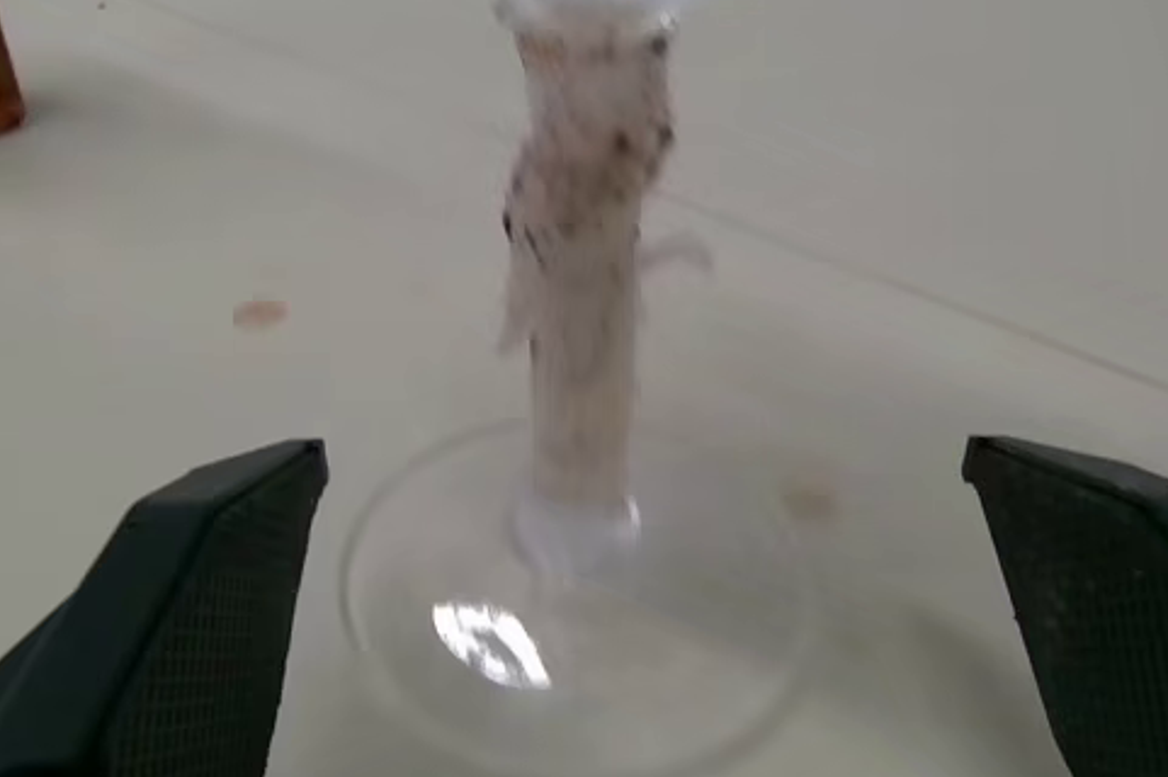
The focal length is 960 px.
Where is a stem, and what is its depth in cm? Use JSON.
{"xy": [598, 142], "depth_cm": 9.7}
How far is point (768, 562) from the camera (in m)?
0.152
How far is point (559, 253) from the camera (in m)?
0.107
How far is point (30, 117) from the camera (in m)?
0.302
